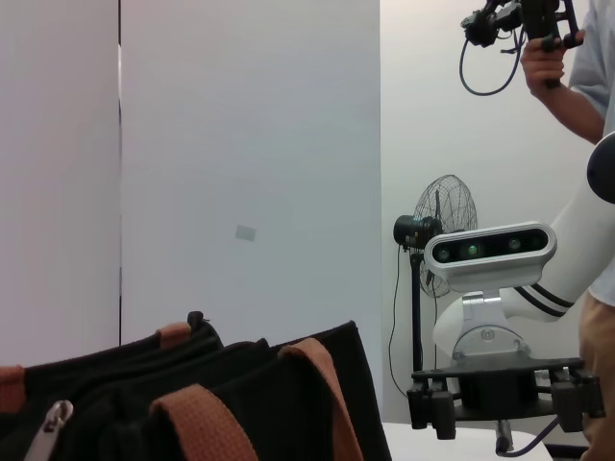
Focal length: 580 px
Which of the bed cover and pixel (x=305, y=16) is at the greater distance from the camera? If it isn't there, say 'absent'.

absent

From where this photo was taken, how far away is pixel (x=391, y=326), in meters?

2.724

